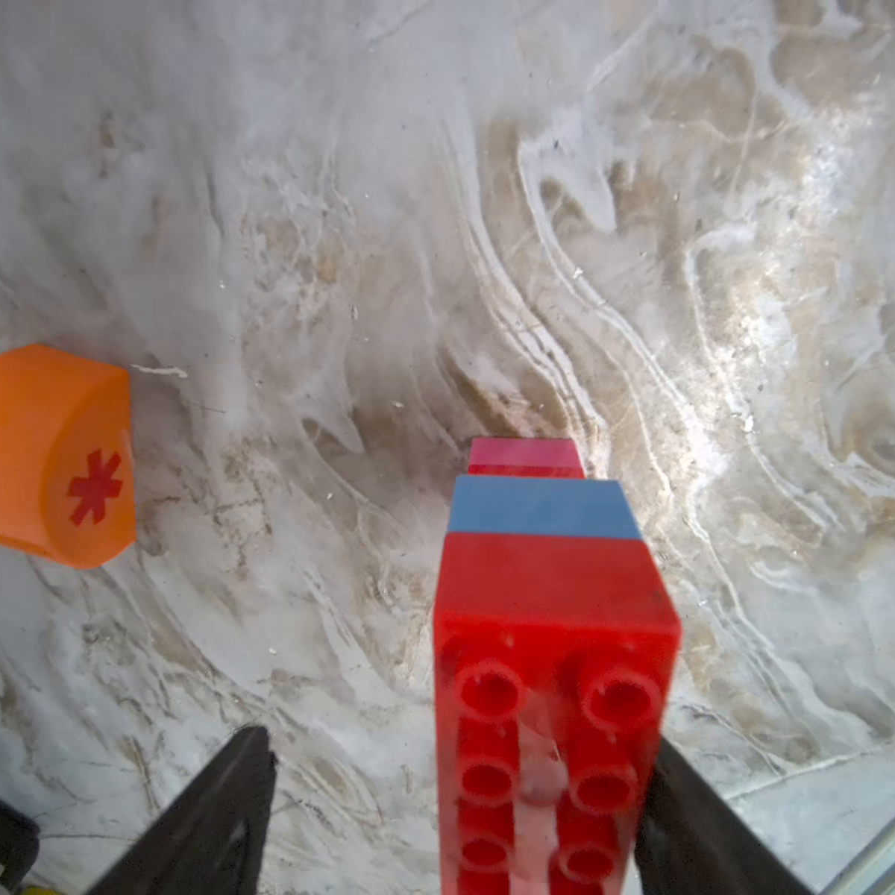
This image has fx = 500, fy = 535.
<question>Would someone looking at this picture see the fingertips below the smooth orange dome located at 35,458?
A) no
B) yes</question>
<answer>B)</answer>
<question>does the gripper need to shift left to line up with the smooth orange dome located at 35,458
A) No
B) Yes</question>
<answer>B)</answer>
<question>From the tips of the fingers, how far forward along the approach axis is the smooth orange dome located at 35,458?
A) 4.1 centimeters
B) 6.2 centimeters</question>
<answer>B)</answer>
